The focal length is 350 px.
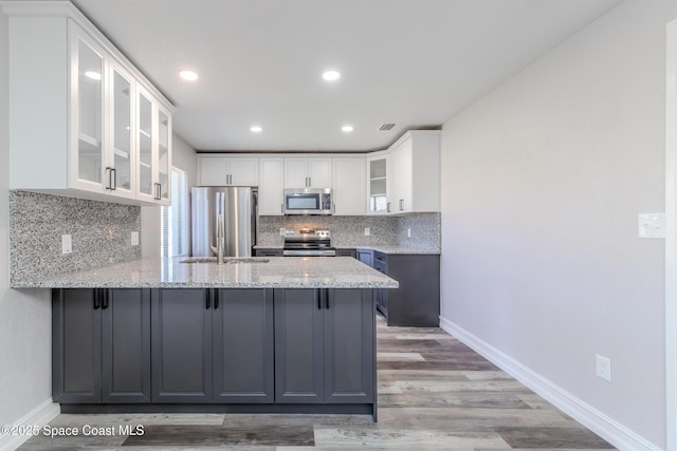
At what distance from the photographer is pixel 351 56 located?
2.31 metres

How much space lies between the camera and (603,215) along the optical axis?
1900 mm

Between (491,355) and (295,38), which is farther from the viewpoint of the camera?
(491,355)

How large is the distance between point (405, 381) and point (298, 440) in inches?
40.1

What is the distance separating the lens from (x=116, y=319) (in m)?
2.09

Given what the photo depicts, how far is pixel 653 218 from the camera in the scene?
164 centimetres

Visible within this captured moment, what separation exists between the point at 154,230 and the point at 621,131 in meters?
3.85

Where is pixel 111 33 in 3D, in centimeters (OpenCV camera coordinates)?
(-134, -114, 204)

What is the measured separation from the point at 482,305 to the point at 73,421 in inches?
122

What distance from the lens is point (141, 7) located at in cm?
181

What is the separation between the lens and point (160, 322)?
6.85 feet

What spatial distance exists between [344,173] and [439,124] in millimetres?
1697

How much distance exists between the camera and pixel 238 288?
208cm

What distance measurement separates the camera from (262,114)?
3463mm

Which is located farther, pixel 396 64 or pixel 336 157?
pixel 336 157

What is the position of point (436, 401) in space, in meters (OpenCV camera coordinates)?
(0.65, 1.17, 2.30)

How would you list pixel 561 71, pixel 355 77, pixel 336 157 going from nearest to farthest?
pixel 561 71 < pixel 355 77 < pixel 336 157

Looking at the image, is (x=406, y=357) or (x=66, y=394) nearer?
(x=66, y=394)

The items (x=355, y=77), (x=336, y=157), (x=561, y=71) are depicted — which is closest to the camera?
(x=561, y=71)

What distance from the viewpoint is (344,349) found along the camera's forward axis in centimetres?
210

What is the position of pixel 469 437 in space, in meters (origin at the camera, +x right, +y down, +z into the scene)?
(0.72, 1.18, 1.92)

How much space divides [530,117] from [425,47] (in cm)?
94

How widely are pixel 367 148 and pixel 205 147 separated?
7.47 ft
